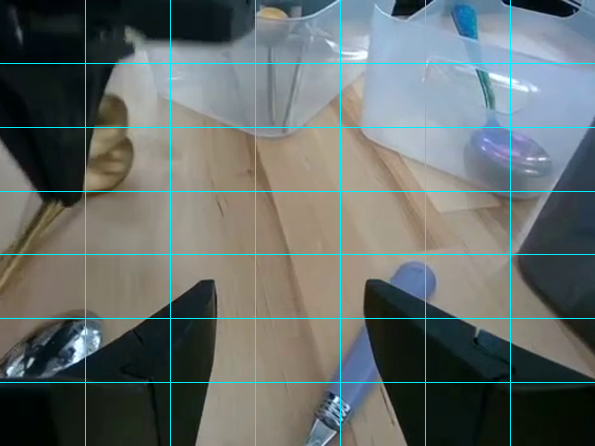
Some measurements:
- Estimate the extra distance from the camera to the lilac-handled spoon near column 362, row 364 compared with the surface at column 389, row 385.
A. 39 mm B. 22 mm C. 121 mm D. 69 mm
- D
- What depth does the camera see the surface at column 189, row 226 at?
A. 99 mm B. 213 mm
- B
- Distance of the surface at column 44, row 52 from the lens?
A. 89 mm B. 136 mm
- B
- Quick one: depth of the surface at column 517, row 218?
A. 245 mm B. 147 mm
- A
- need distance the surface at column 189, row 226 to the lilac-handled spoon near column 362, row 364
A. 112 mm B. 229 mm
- A
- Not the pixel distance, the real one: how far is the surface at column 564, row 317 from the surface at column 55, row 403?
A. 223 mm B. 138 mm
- A
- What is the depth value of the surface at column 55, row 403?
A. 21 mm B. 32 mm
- B
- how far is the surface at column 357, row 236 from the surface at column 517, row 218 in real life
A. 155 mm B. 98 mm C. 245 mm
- B
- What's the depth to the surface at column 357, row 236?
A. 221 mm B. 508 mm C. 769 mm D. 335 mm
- A
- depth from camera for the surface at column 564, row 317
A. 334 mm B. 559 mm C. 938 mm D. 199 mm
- D
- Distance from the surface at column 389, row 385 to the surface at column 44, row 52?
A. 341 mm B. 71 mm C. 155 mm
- C
